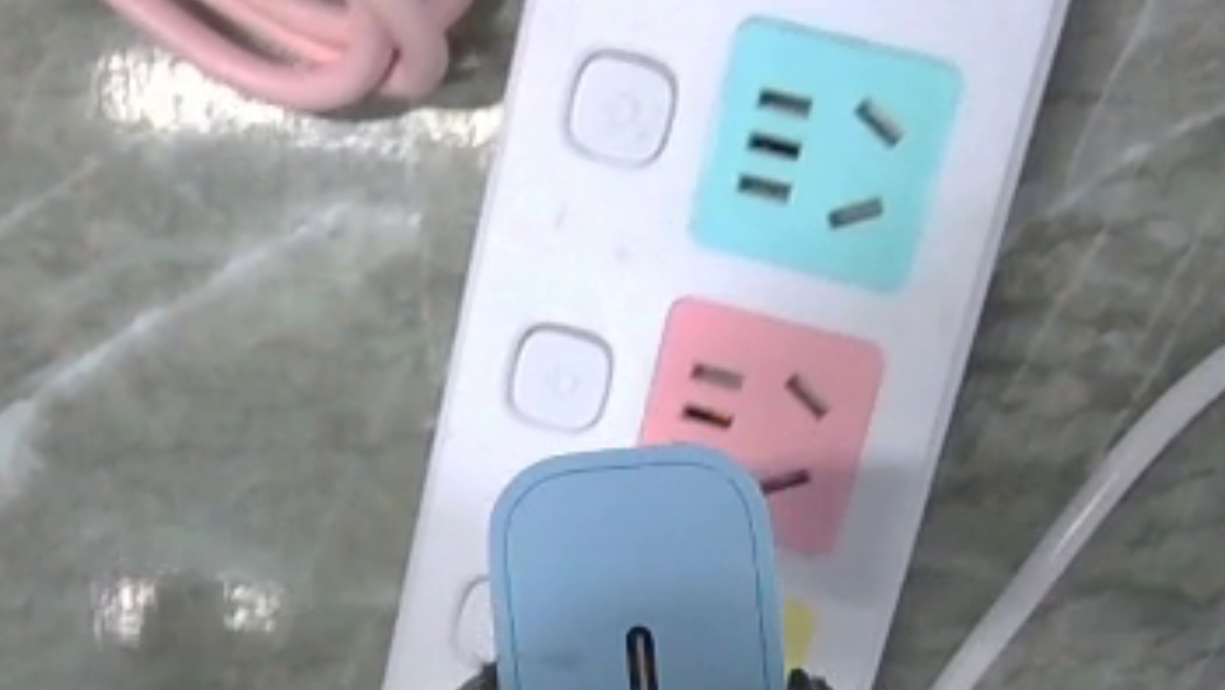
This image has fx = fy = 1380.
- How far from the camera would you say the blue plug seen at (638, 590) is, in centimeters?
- approx. 13.1 cm
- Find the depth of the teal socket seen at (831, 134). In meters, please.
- approx. 0.203 m
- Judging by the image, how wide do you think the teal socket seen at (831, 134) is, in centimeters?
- approx. 3.4 cm
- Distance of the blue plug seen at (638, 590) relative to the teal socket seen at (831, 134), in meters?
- approx. 0.100 m
